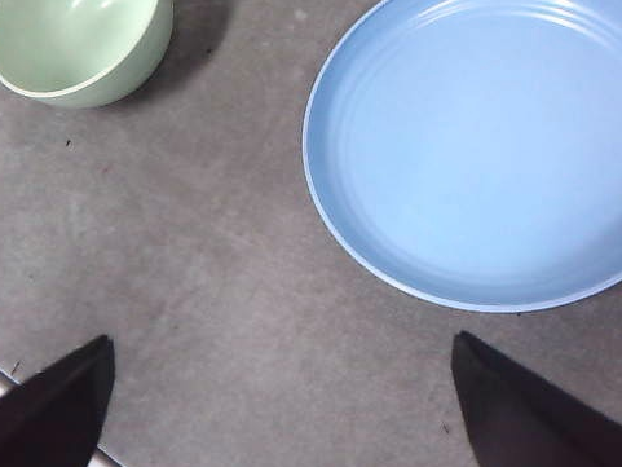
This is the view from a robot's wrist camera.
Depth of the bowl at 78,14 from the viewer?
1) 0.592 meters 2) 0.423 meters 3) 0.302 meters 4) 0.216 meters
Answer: 2) 0.423 meters
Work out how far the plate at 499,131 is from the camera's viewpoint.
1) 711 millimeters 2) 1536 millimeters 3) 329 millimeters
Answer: 3) 329 millimeters
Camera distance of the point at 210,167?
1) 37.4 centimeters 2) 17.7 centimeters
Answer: 1) 37.4 centimeters
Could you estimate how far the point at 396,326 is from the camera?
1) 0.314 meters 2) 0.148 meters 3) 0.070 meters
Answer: 1) 0.314 meters
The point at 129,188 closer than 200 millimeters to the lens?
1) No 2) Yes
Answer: 1) No
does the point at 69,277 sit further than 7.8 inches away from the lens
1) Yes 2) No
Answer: 1) Yes
